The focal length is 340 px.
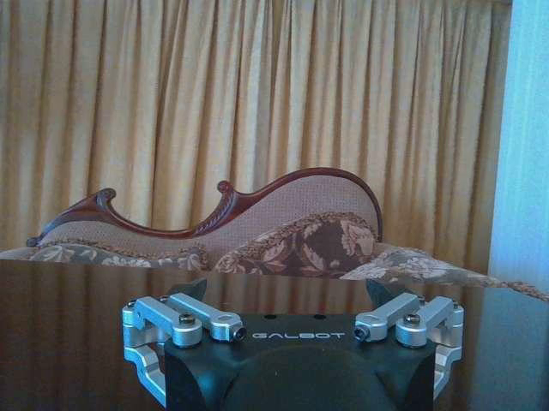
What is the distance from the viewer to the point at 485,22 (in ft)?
7.513

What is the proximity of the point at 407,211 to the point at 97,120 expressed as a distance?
2.125 metres

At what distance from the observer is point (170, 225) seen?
2139 mm

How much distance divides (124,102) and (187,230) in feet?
3.383

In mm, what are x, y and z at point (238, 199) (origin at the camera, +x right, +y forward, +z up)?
(-161, 1667, 42)

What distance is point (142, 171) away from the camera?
2092 millimetres

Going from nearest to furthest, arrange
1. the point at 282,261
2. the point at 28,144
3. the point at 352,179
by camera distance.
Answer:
the point at 282,261, the point at 352,179, the point at 28,144

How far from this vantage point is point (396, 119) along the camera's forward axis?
89.13 inches

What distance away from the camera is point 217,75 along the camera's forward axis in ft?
7.032

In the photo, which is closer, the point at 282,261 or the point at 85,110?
the point at 282,261

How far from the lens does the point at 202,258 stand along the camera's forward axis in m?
1.463

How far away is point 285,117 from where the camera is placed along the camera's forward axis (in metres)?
2.202

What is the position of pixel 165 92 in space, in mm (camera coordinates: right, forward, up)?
(-665, 2107, 731)

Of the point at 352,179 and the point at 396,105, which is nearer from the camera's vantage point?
the point at 352,179

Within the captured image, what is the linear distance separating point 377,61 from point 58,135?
210.1 cm

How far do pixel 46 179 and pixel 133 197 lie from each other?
535mm

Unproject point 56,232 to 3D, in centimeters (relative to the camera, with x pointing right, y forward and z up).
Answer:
(-98.9, 152.7, -11.5)

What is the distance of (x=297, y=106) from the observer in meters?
2.186

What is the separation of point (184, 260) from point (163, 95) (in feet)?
3.919

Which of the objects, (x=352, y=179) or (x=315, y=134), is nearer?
(x=352, y=179)

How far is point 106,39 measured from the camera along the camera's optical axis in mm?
2069

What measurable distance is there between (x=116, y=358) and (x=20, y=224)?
2.345m

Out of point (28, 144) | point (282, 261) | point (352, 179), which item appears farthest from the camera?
point (28, 144)
